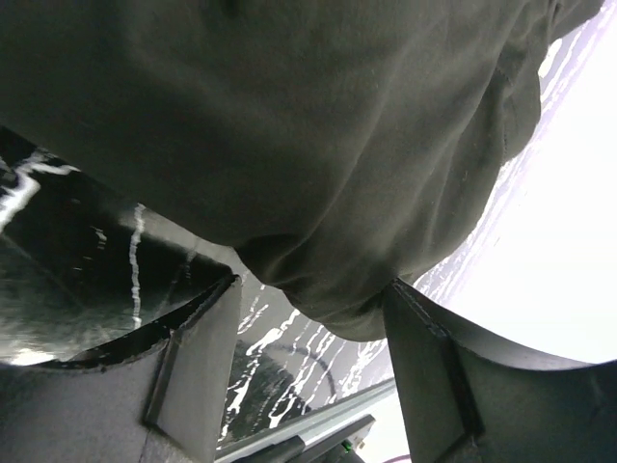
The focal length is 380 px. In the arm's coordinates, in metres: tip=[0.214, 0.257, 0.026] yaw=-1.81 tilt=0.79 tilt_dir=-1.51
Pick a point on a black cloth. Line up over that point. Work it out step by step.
Black cloth: at (329, 139)
Where the gripper would land: (307, 284)
Gap right in the image ≈ -0.010 m (measured in the arm's xy plane; from this camera angle, the point appears right of the landing spot)
Gap up in the image ≈ 0.070 m
Image right, in the arm's axes = (cos(yaw), sin(yaw)) = (cos(-1.81), sin(-1.81)) = (-0.237, -0.972)
Image up, in the arm's axes = (-sin(yaw), cos(yaw)) = (0.972, -0.237)
Move = gap right * image right + gap up * image up = -0.010 * (-0.237, -0.972) + 0.070 * (0.972, -0.237) = (0.070, -0.007) m
Goal = tip + move = (0.214, 0.257) + (0.070, -0.007) = (0.284, 0.250) m
Distance to move = sqrt(0.070^2 + (-0.007)^2) = 0.070 m
Already lined up (within 0.02 m)? 0.070 >= 0.02, so no
